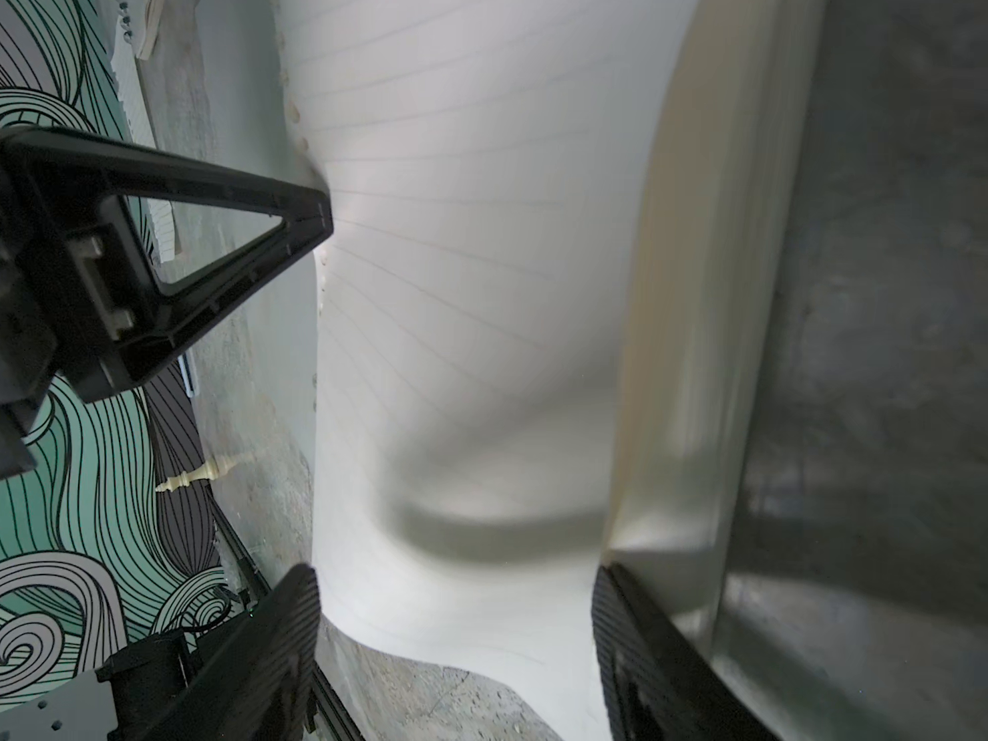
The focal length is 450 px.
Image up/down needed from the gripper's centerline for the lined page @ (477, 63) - Up.
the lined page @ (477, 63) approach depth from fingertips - 0.04 m.
